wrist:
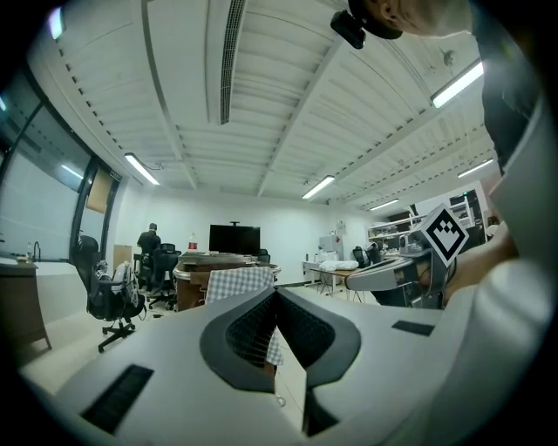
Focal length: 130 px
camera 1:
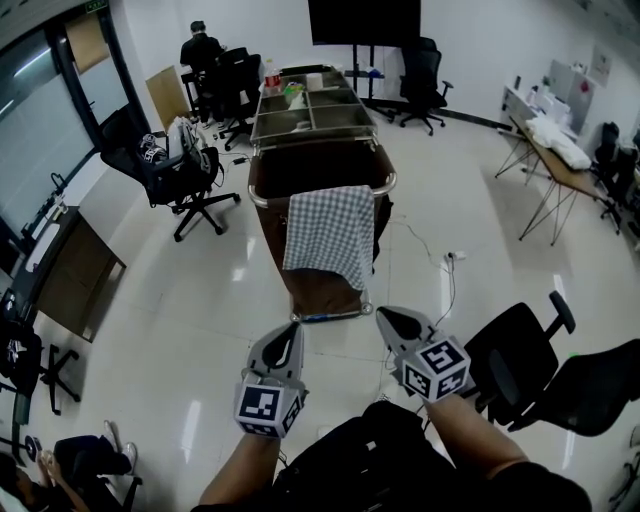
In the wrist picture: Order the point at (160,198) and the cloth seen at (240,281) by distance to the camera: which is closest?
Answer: the cloth seen at (240,281)
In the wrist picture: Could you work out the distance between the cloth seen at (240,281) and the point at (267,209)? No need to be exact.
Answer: 3.6 meters
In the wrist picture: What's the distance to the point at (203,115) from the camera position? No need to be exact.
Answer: 1.2 meters
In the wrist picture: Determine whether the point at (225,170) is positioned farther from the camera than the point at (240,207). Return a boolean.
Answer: false
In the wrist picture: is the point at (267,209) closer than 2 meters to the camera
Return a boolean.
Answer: false
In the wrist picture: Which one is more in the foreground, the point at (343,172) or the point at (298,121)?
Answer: the point at (298,121)
